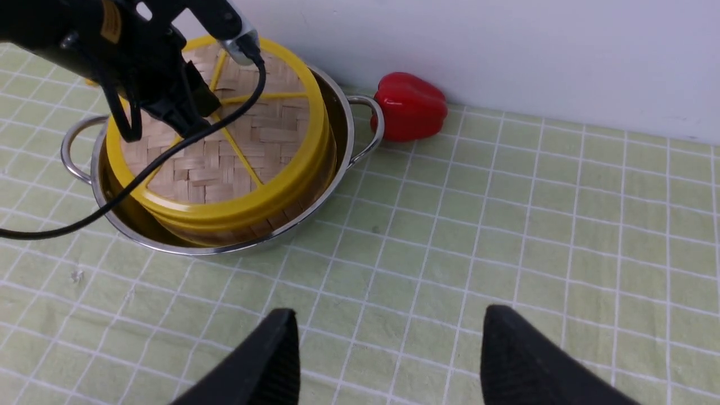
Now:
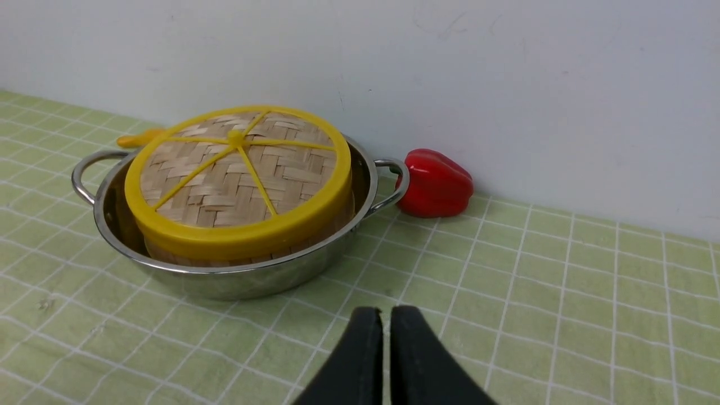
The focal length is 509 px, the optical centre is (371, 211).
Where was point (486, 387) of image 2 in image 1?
[462, 311]
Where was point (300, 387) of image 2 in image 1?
[311, 328]
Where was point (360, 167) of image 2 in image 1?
[334, 104]
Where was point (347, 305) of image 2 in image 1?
[339, 246]
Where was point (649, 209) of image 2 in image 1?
[615, 113]
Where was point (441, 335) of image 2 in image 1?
[423, 267]
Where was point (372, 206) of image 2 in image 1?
[352, 158]
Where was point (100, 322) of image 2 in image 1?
[130, 288]
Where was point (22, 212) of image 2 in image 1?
[20, 178]
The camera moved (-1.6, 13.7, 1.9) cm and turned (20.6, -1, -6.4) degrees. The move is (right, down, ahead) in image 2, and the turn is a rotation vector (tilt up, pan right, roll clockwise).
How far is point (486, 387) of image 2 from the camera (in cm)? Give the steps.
Same point in image 1: (462, 311)
Lens distortion: small
Corrected for the turn = (462, 311) rotated by (-20.6, 1, 6.4) degrees = (461, 538)
Shift in y = 538 - 387 = 151 px
Pixels from centre = 538 - 211 = 327 px
Depth = (focal length * move down - pixels from centre * move ahead) / shift = (509 * 13.7 - 327 * 1.9) / 151 = (6973.3 - 621.3) / 151 = 6352 / 151 = 42.1 cm
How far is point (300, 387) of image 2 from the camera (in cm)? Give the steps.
Same point in image 1: (311, 328)
Lens distortion: small
Corrected for the turn = (311, 328) rotated by (-20.6, 1, 6.4) degrees = (285, 539)
Shift in y = 539 - 387 = 152 px
Pixels from centre = 539 - 211 = 328 px
Depth = (focal length * move down - pixels from centre * move ahead) / shift = (509 * 13.7 - 328 * 1.9) / 152 = (6973.3 - 623.2) / 152 = 6350.1 / 152 = 41.8 cm
